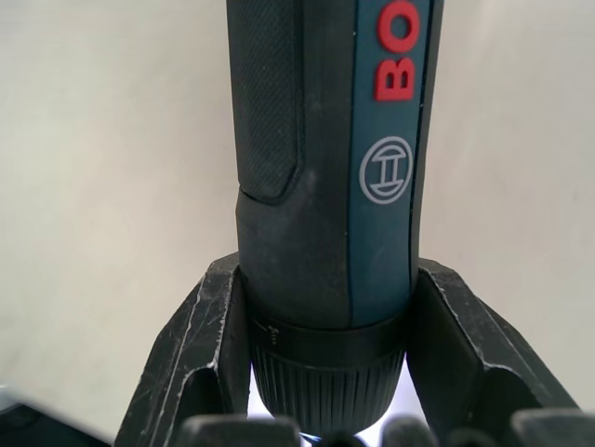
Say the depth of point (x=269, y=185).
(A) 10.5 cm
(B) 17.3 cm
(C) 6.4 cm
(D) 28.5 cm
(C)
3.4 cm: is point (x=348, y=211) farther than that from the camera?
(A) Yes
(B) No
(A)
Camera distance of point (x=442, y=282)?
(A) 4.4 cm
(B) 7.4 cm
(B)
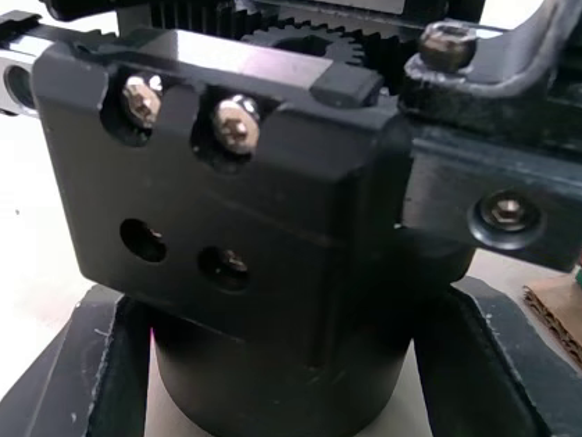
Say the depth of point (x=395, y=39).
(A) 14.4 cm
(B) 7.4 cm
(B)
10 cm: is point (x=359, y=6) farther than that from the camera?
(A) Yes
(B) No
(B)
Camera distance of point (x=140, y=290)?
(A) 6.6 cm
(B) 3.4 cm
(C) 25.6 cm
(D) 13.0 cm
(A)
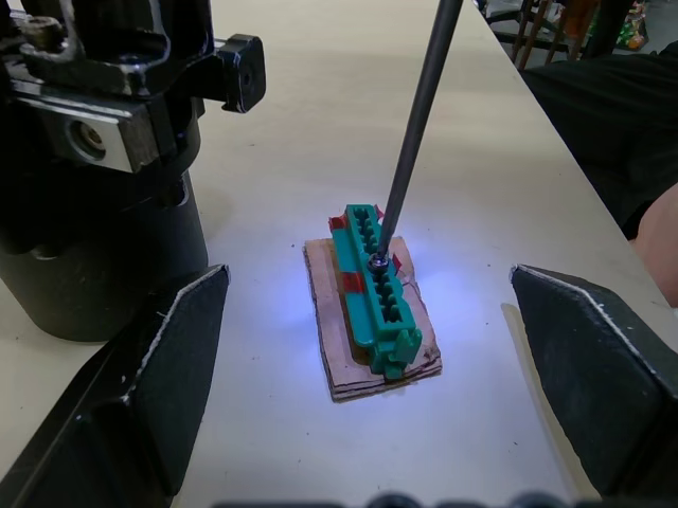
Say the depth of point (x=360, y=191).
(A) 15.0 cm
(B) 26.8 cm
(A)
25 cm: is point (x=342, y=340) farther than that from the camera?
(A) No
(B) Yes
(A)
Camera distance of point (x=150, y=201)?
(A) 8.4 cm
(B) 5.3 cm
(A)
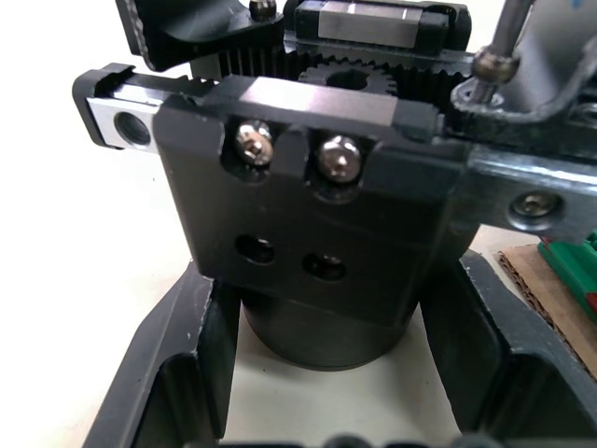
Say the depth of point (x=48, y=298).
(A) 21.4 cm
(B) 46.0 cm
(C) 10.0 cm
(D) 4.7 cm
(C)
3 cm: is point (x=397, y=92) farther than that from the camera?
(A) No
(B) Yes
(B)
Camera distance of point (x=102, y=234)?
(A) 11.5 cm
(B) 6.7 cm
(A)
